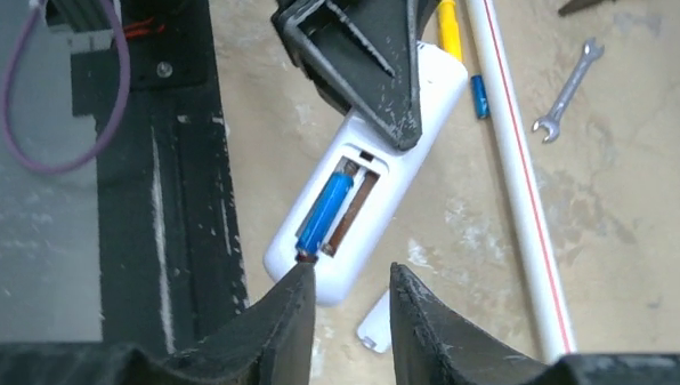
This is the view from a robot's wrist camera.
**Question:** Check whether the distance from the camera to point [193, 254] exceeds 750 millimetres.
**Answer:** No.

**Question:** Tell me which of point [300, 329] and point [71, 113] is more distant from the lens.
**Answer:** Point [71, 113].

**Question:** From this vantage point, how far off is point [366, 237] (millimeters)?
**Answer:** 234 millimetres.

